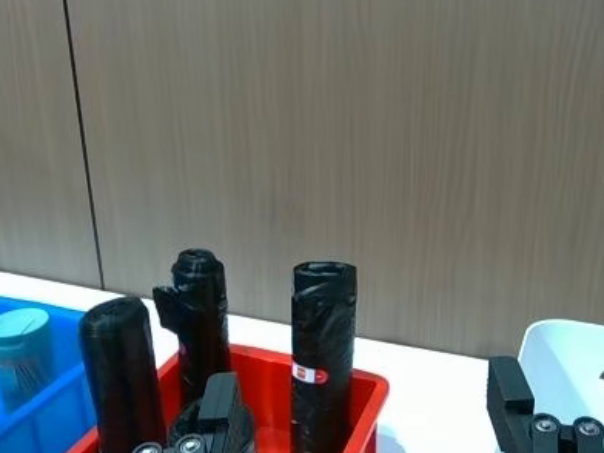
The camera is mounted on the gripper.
Question: What's the distance from my viewpoint to the point at (204, 104)?
Answer: 63.7 centimeters

Question: The point at (328, 119) nearer to the lens than the point at (242, 318)? Answer yes or no.
Answer: yes

Question: Let me know the depth of the point at (536, 0).
Answer: 48.3 centimeters

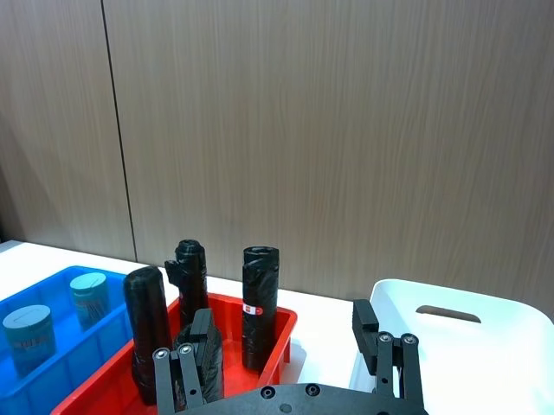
Question: What's the distance from my viewpoint to the point at (240, 290)?
Answer: 65.8 centimeters

Question: The point at (432, 34) nearer to the lens than the point at (67, 284)? Answer yes or no.
Answer: yes

Question: Let me know the depth of the point at (466, 48).
Answer: 45.6 centimeters

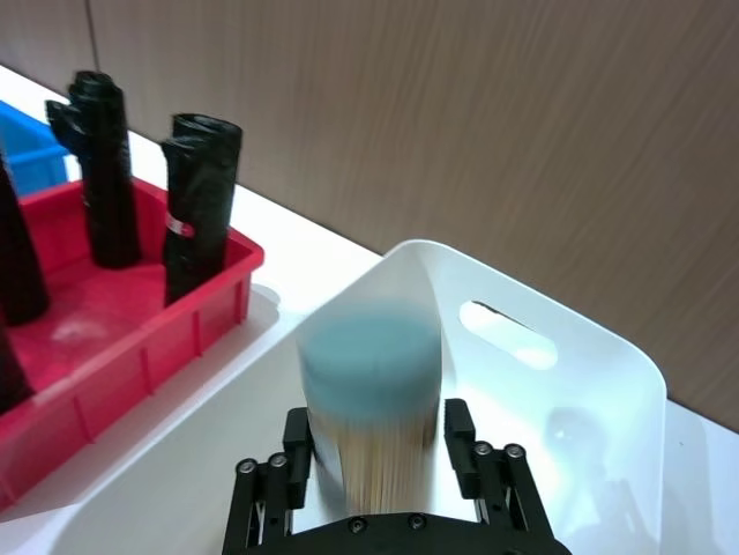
Question: What's the distance from my viewpoint to the point at (149, 360)?
Answer: 30.2 centimeters

Question: The point at (286, 22) nearer to the lens than the point at (426, 289)? Answer yes or no.
Answer: no

Question: Let me know the depth of the point at (560, 271).
Answer: 43.3 centimeters

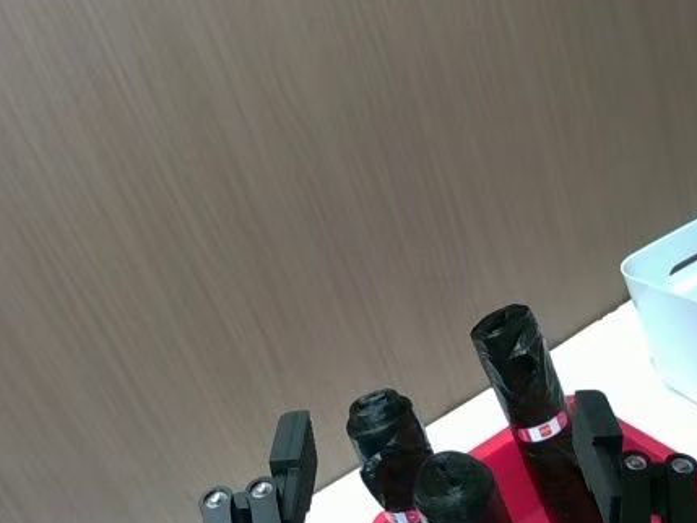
Question: What's the distance from my viewpoint to the point at (618, 179)?
Answer: 65.5 centimeters

Question: Let me know the depth of the point at (77, 171).
Answer: 48.4 centimeters

